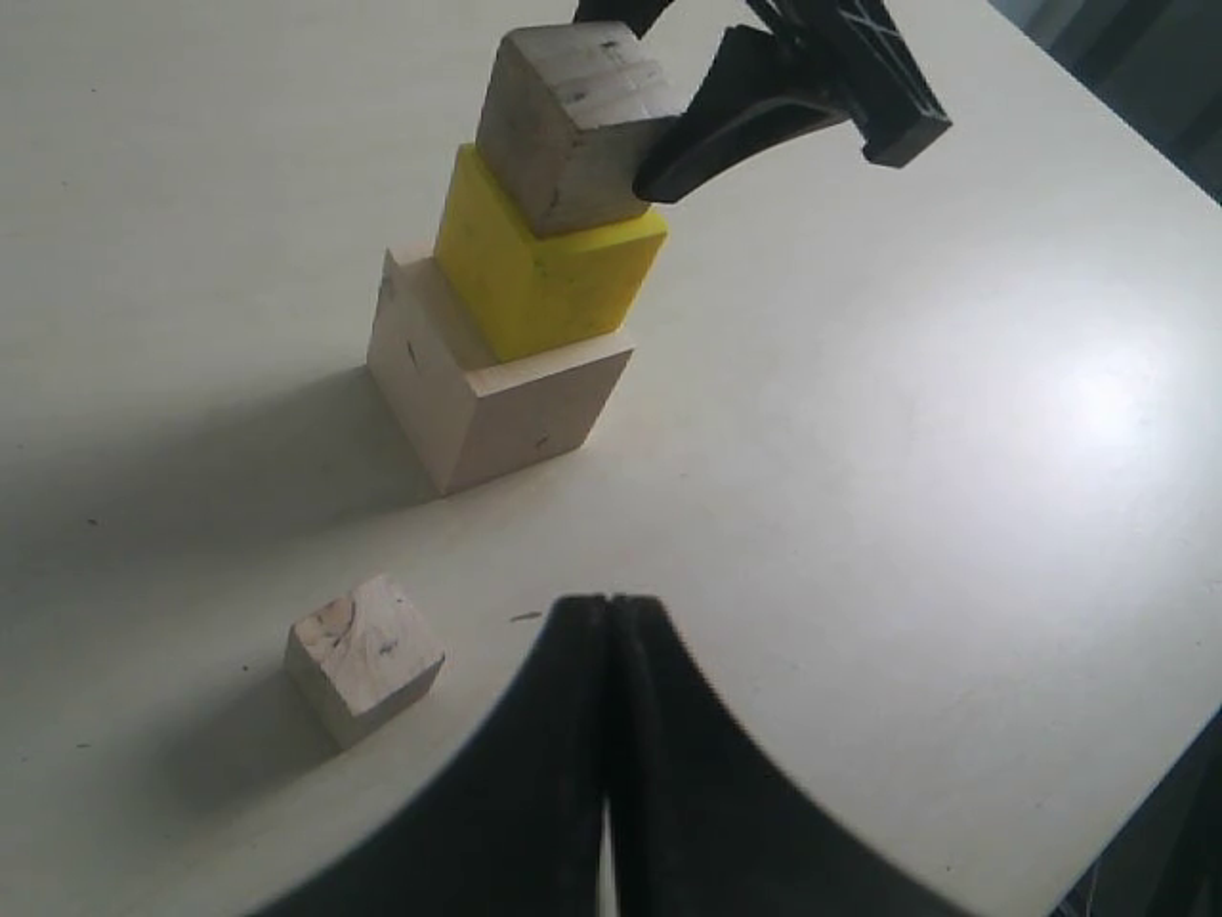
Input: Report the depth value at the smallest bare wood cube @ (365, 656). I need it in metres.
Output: 0.328 metres
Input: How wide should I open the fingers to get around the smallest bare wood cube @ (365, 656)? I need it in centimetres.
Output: 5.0 centimetres
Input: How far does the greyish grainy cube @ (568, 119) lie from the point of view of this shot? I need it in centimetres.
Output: 29.3 centimetres
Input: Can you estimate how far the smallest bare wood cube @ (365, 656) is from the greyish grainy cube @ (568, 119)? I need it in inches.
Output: 7.6 inches
